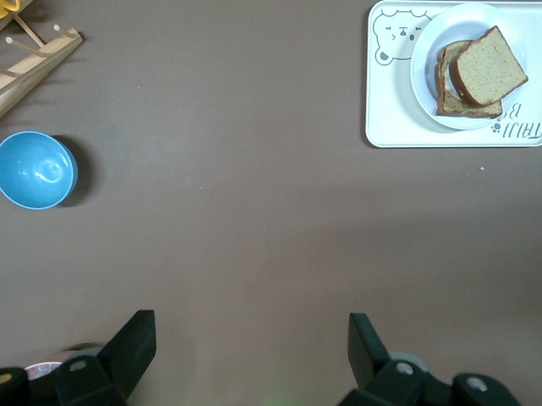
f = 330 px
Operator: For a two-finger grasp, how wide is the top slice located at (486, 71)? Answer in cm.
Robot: 11.9 centimeters
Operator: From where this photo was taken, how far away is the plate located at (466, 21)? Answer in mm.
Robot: 615 millimeters
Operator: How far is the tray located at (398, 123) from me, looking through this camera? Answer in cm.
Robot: 63.4 centimeters
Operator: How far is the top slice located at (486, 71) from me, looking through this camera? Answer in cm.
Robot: 55.5 centimeters
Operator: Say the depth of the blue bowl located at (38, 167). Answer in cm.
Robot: 59.4 centimeters
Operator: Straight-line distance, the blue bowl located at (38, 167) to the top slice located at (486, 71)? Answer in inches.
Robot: 31.9 inches
